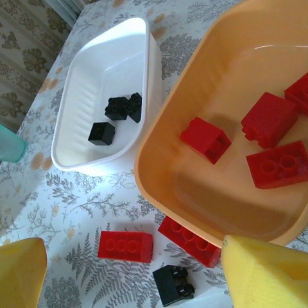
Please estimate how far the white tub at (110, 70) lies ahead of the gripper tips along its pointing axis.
Approx. 421 mm.
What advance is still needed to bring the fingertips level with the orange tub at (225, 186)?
Approx. 155 mm.
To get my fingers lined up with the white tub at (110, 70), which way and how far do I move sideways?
Left 37 mm.
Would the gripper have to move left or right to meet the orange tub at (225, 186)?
Right.
